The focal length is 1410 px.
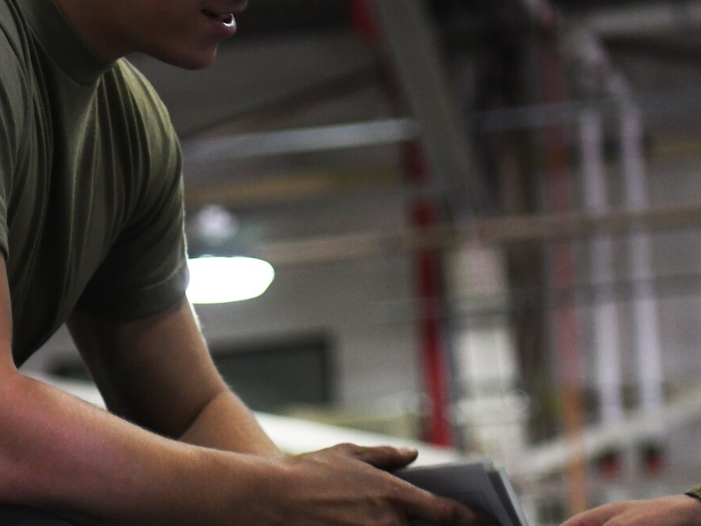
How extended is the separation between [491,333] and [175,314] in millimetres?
6486

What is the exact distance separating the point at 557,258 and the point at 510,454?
1.78m

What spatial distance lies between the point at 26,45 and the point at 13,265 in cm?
26

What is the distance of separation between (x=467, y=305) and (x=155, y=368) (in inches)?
245

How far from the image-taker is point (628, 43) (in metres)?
9.50

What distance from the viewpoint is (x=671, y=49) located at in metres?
9.48

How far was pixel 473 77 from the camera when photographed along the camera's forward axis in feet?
29.2

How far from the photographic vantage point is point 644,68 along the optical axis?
997 centimetres

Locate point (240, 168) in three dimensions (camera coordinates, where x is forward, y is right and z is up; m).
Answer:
(11.77, -0.89, 0.78)

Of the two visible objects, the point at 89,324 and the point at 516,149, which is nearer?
the point at 89,324

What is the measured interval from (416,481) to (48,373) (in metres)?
10.1

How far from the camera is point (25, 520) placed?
1.42 metres

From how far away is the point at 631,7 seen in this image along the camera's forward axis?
9.12 metres

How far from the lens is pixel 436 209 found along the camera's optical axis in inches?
385

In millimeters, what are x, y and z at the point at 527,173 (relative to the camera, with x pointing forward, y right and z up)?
(9461, 1195, 605)

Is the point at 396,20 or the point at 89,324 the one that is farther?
the point at 396,20

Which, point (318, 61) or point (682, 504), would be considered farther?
point (318, 61)

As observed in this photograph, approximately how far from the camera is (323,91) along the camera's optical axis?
33.1 feet

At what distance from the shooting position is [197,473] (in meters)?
1.50

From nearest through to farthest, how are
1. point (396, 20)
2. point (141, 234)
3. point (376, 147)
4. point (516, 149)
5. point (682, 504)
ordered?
point (682, 504) → point (141, 234) → point (396, 20) → point (516, 149) → point (376, 147)

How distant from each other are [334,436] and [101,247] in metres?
2.95

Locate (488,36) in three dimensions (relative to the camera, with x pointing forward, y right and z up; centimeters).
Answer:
(871, 86, 141)

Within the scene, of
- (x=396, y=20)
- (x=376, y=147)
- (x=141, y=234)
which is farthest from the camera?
(x=376, y=147)
